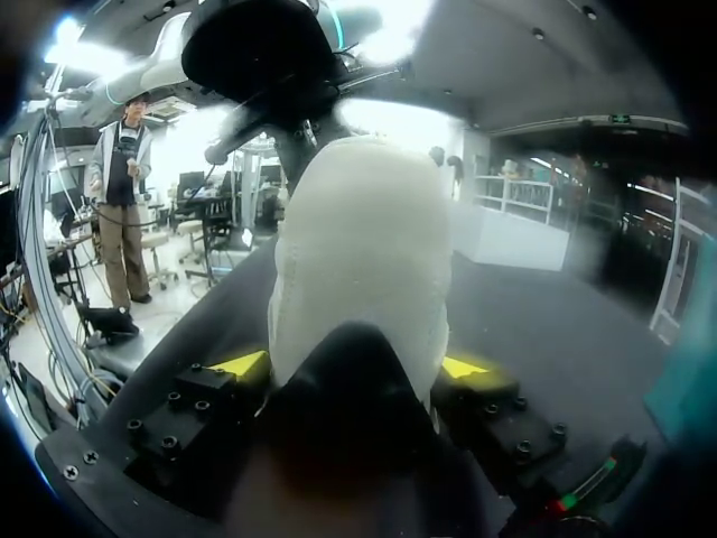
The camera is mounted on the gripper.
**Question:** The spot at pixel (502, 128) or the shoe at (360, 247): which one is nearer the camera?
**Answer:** The shoe at (360, 247).

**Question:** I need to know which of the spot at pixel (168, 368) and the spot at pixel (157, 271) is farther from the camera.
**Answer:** The spot at pixel (157, 271).

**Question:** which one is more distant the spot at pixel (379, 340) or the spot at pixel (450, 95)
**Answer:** The spot at pixel (450, 95).

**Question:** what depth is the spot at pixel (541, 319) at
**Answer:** 19.9cm.

